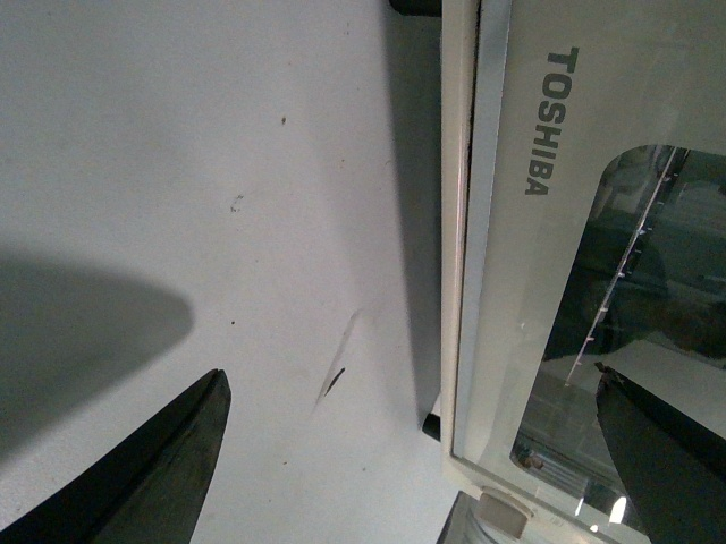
[request] Can you tell how far the Toshiba-marked door at (509, 227) is from the camera?
[reply] Approx. 13.0cm.
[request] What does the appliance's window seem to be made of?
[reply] It seems to be made of glass or clear plastic.
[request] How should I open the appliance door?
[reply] Gently, without forcing it
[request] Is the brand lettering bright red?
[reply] No, it's dark grey
